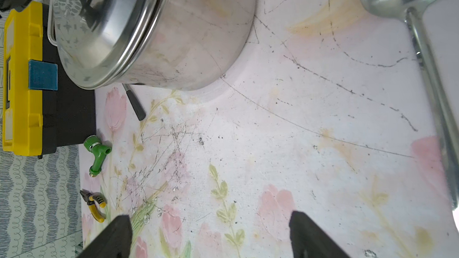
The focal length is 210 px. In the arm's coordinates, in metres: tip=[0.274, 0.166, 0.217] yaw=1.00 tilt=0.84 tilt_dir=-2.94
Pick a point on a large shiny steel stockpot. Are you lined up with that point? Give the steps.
Large shiny steel stockpot: pixel (152, 9)
Spot straight below the gripper: (311, 165)
Error right in the image ≈ -0.083 m
Error up in the image ≈ 0.137 m
Image right, in the arm's axes = (cos(yaw), sin(yaw)) = (cos(1.00), sin(1.00)) = (0.540, 0.841)
Image up, in the arm's axes = (-sin(yaw), cos(yaw)) = (-0.841, 0.540)
Move = error right × image right + error up × image up = -0.083 × (0.540, 0.841) + 0.137 × (-0.841, 0.540) = (-0.160, 0.004) m
Target = tip + move = (0.274, 0.166) + (-0.160, 0.004) = (0.114, 0.170) m
Length of the move = √((-0.160)² + 0.004²) = 0.160 m
Lined up (within 0.02 m)? 0.160 ≥ 0.02, so no
